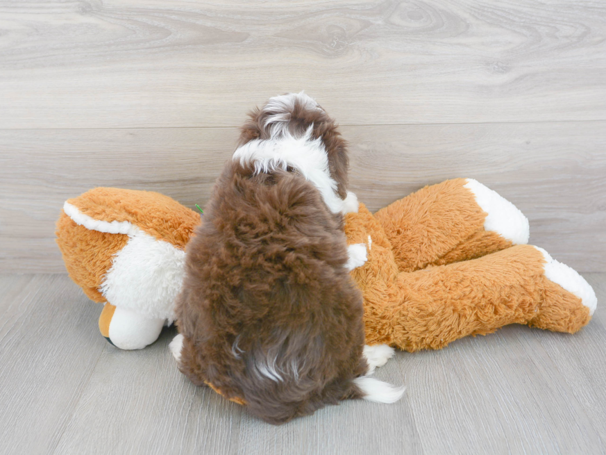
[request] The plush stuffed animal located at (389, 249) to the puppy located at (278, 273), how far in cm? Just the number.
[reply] 19.5
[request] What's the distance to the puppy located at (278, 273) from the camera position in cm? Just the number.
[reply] 47.4
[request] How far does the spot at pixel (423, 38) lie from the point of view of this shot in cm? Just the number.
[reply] 63.5
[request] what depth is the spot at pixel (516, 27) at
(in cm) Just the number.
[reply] 63.0
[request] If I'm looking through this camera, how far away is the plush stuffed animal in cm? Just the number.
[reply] 62.2
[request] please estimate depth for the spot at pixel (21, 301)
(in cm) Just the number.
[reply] 71.3
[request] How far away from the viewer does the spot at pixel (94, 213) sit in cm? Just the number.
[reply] 56.9
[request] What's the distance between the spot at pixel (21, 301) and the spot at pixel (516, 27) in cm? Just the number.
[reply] 67.6
